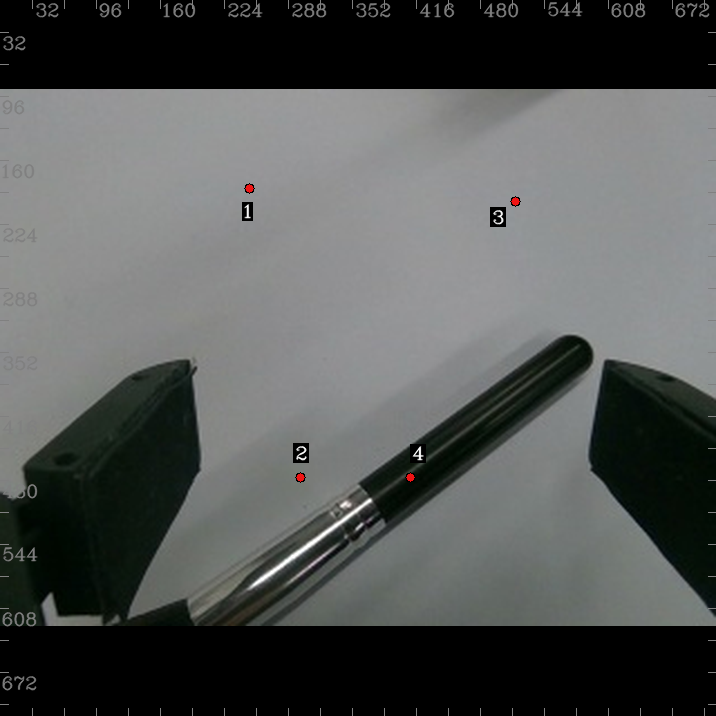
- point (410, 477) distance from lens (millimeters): 117
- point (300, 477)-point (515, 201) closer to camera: point (300, 477)
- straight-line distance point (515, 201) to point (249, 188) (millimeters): 91
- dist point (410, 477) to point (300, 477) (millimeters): 29
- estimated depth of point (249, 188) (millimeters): 167
